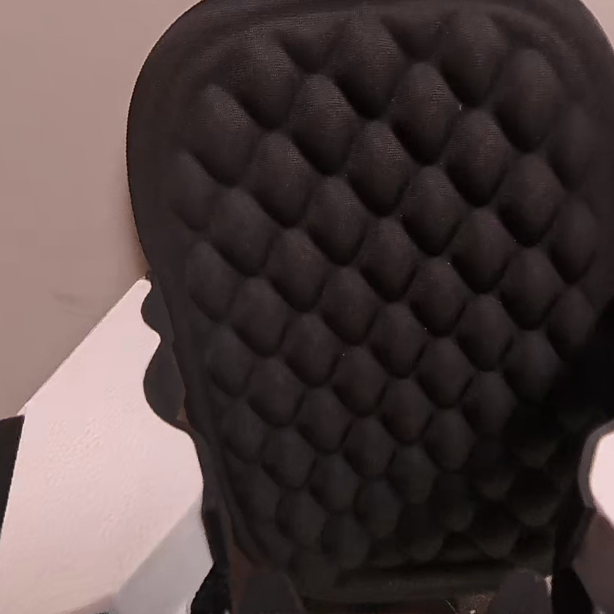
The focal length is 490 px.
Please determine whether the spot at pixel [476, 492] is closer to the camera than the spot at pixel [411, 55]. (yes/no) No.
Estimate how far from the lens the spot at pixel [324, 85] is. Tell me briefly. Roughly 0.106 m.
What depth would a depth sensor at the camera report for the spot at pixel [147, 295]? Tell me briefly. I'd say 0.124 m.
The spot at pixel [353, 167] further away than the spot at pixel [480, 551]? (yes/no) No.
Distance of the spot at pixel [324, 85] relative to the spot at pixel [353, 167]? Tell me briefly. They're about 0.018 m apart.
